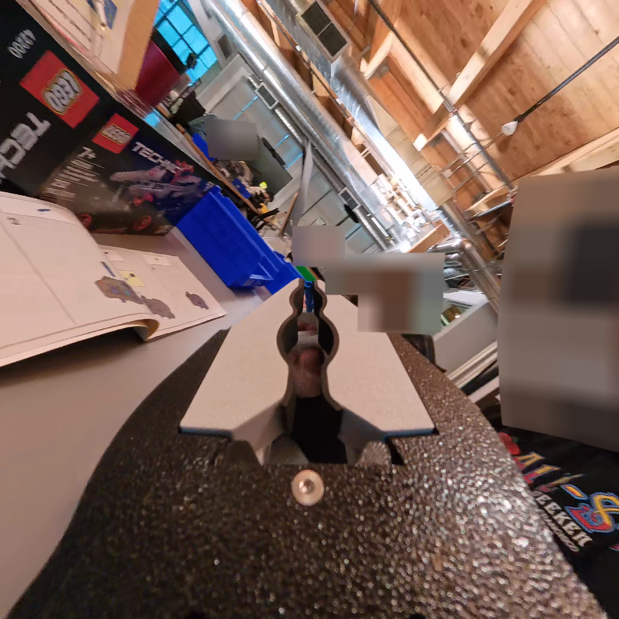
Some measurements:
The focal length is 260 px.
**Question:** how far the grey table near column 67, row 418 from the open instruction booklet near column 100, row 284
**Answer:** 3.8 inches.

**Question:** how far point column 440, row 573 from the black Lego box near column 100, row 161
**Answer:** 12.5 inches.

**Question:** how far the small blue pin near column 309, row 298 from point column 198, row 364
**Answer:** 2.6 inches.

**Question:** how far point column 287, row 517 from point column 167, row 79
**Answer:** 23.3 inches.

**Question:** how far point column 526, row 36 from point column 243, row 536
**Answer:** 142.3 inches.

